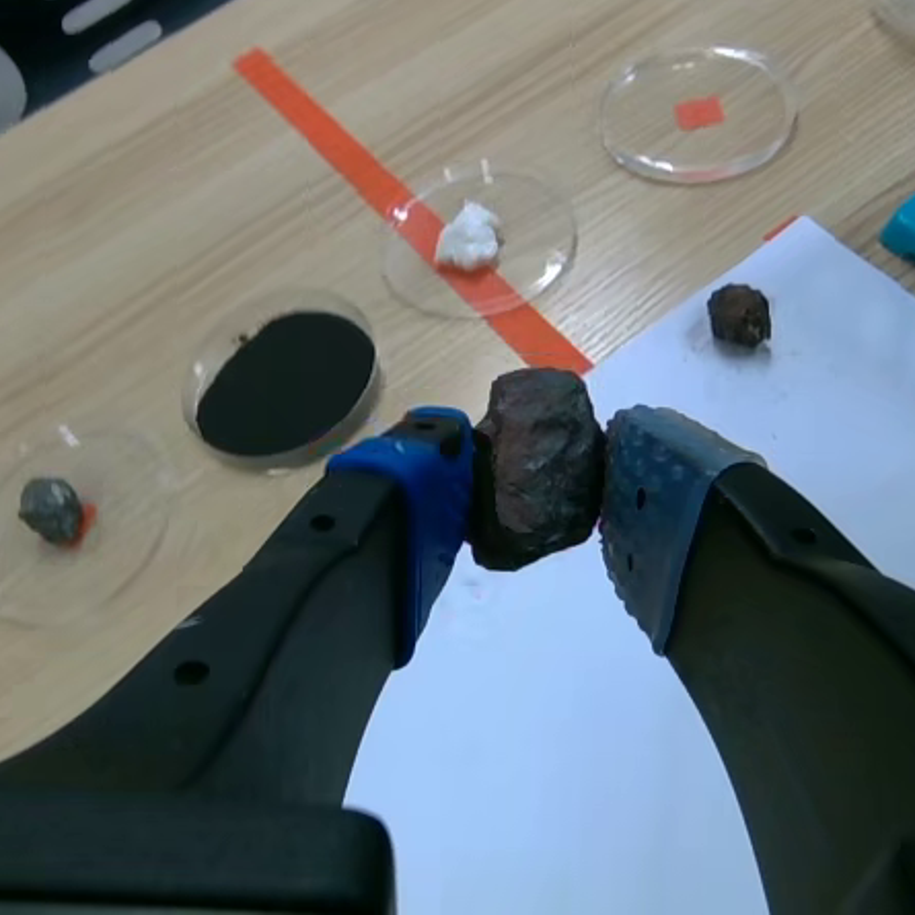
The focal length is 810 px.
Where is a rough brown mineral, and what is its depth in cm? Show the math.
Position in the image: (537, 488)
Edge pixels: (475, 466), (602, 474)
Apparent span = sqrt((602 - 475)^2 + (474 - 466)^2) = 127 px
Real span: about 2.0 cm
Depth = focal length * real span / apparent span = 810 * 2.0 / 127 = 12.8 cm
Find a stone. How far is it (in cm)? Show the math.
Position in the image: (50, 502)
Edge pixels: (51, 478), (51, 541)
Apparent span = 541 - 478 = 63 px
Real span: about 2.6 cm
Depth = focal length * real span / apparent span = 810 * 2.6 / 63 = 33.4 cm
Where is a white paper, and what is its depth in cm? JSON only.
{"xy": [543, 776], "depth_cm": 25.7}
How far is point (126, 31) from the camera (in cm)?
108.3
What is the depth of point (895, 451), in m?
0.288
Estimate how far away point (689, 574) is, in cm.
10.9
